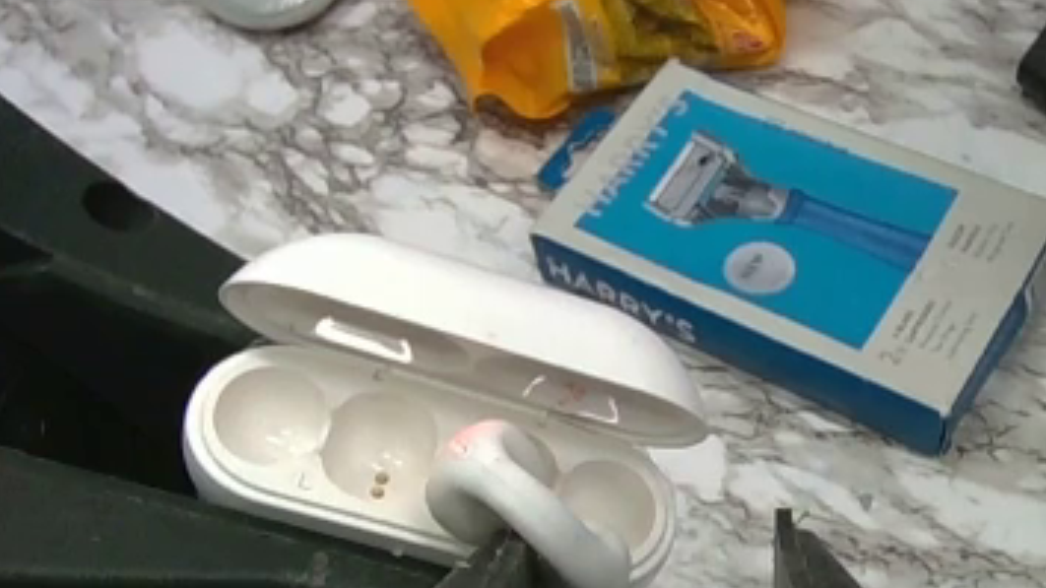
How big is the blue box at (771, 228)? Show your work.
Real size ≈ 21.3 cm
Opposite edges: (574, 139), (1016, 339)
Size in pixels = √((1016 - 574)² + (339 - 139)²) = 485 px
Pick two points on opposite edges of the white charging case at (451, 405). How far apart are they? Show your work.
Real size ≈ 3.8 cm
Opposite edges: (411, 553), (487, 273)
Size in pixels = √((487 - 411)² + (553 - 273)²) = 290 px
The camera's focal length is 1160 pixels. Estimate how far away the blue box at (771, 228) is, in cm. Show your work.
Distance = focal length × real size / size in pixels = 1160 × 21.3 / 485 = 50.9 cm
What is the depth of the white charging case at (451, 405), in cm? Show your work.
Distance = focal length × real size / size in pixels = 1160 × 3.8 / 290 = 15.2 cm
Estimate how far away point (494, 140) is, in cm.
55.5
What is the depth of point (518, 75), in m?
0.522
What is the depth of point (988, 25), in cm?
56.9
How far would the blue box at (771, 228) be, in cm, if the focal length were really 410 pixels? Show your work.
Distance = focal length × real size / size in pixels = 410 × 21.3 / 485 = 18.0 cm
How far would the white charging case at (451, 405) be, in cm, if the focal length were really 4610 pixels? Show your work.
Distance = focal length × real size / size in pixels = 4610 × 3.8 / 290 = 60.4 cm
